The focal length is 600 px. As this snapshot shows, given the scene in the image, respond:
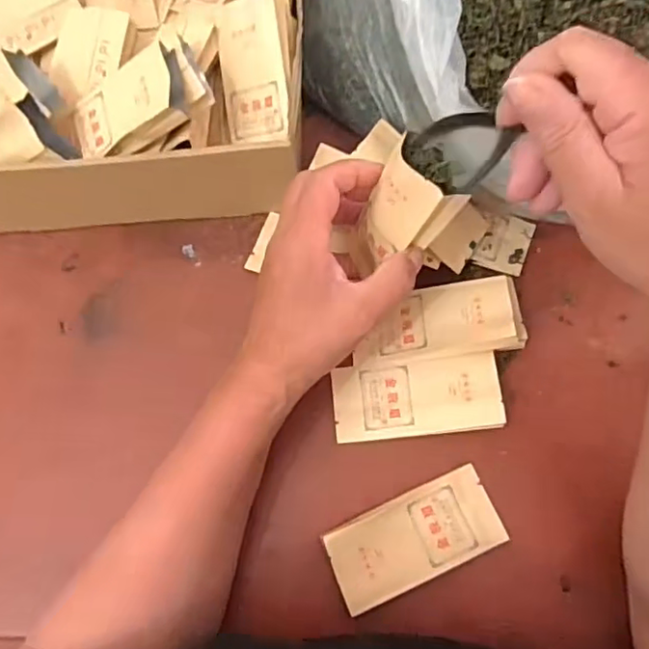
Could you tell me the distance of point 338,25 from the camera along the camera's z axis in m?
0.43

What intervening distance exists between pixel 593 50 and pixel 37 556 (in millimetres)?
437

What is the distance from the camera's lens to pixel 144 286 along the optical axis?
446 millimetres

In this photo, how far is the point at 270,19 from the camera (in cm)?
39.9

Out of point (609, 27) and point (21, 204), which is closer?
point (609, 27)

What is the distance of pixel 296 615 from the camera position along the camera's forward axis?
1.261 feet

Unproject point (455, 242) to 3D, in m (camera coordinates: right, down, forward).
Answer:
(0.093, -0.058, 0.425)

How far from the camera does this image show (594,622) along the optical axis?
0.37 metres

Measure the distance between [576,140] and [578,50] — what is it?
33 mm

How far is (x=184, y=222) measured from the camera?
1.500 ft

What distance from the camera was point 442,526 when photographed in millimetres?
381

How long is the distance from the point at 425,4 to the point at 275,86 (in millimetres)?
112

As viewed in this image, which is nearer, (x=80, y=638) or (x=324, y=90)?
(x=80, y=638)

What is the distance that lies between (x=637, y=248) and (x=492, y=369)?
16.9cm

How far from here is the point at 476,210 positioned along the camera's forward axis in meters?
0.44

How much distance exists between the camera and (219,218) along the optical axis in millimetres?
459

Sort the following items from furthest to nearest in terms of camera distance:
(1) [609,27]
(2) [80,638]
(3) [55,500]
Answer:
1. (3) [55,500]
2. (1) [609,27]
3. (2) [80,638]

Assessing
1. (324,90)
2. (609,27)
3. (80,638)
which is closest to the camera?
(80,638)

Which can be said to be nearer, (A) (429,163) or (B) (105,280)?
(A) (429,163)

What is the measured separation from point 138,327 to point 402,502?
224mm

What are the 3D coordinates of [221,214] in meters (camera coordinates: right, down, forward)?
(-0.080, -0.085, 0.463)

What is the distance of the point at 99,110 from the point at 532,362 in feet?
1.12

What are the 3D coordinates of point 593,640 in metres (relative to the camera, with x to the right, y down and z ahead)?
(0.163, 0.191, 0.363)
